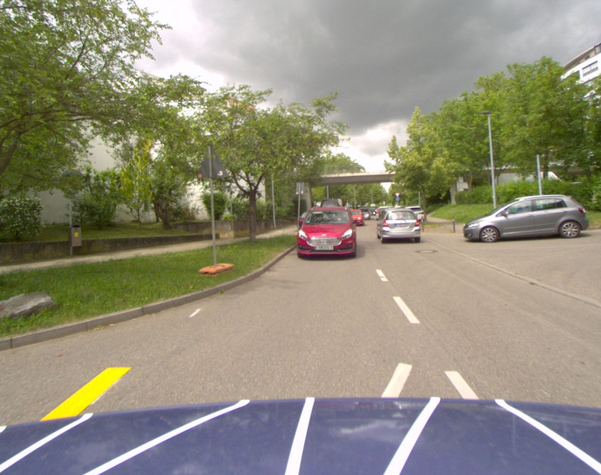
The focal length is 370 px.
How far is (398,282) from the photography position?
866 centimetres

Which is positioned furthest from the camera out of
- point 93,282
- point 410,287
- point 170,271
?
point 170,271

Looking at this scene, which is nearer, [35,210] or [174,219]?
[35,210]

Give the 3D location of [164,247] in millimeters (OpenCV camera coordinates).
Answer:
(-6300, 395, 17521)

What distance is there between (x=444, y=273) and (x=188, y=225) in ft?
48.9

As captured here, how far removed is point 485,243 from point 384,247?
379 cm

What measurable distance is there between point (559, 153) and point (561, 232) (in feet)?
20.2

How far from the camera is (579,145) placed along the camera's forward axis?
1658 centimetres

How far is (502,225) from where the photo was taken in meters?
13.3

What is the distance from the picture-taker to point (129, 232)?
1851cm

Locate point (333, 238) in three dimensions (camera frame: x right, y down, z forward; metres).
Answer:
(1.05, -0.01, 11.54)

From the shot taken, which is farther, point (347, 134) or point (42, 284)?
point (347, 134)

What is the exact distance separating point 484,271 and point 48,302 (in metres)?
9.43

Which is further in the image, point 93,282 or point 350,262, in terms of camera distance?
point 350,262

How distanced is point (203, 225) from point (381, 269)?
500 inches

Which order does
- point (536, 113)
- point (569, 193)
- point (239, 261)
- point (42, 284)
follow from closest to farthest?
point (42, 284) < point (239, 261) < point (536, 113) < point (569, 193)

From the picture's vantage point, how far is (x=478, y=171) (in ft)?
101

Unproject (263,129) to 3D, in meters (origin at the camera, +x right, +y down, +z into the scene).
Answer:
(-1.28, -3.84, 12.92)

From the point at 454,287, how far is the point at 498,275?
174 cm

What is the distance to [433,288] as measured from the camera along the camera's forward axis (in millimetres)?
7778

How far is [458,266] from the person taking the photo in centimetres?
1033

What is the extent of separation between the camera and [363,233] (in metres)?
24.6

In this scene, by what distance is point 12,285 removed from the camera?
905 centimetres
